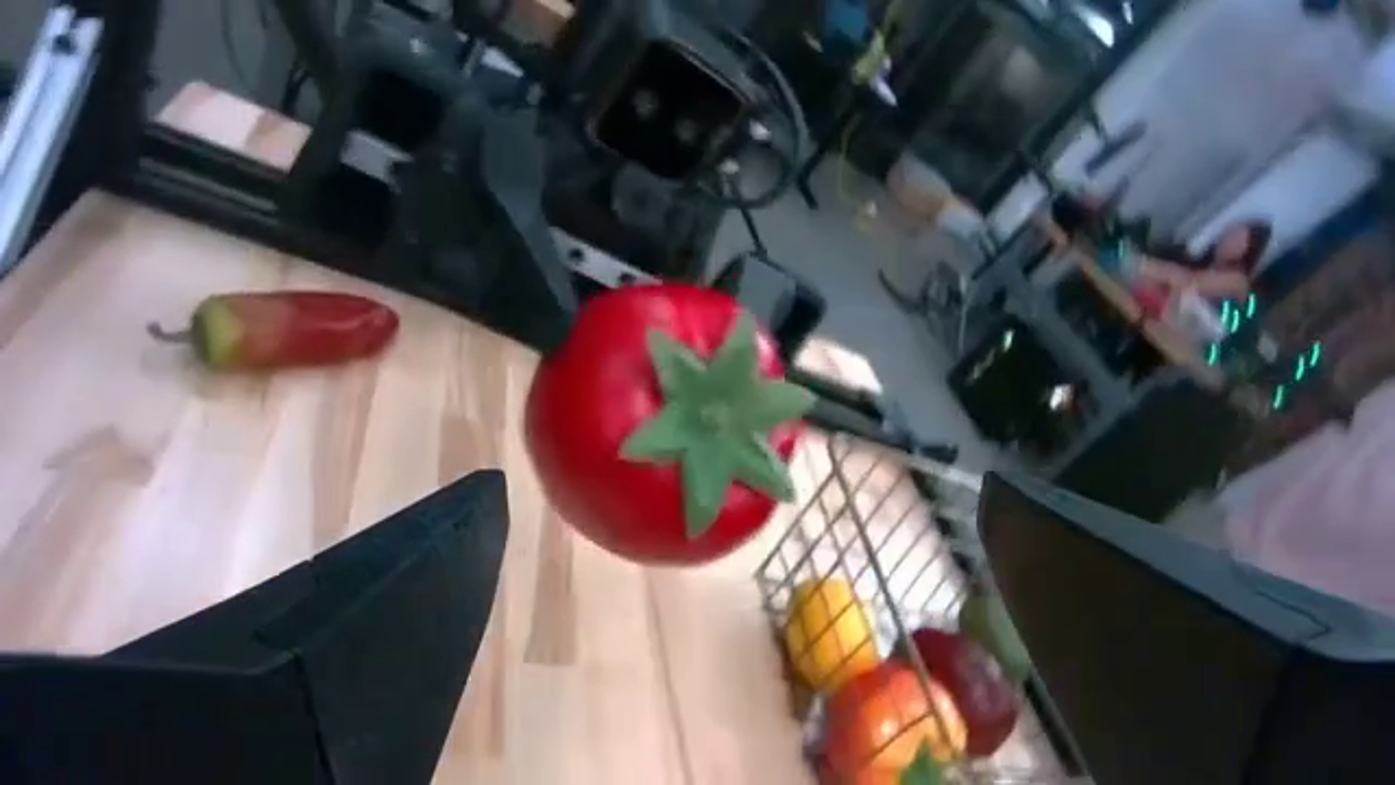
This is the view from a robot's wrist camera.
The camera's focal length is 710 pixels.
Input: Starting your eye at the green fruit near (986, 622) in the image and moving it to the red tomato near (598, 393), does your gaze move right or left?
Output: left
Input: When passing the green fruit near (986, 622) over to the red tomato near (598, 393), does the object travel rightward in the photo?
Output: no
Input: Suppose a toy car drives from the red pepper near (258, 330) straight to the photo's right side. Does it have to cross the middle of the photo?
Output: yes
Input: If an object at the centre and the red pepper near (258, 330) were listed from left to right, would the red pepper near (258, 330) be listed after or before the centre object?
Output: before
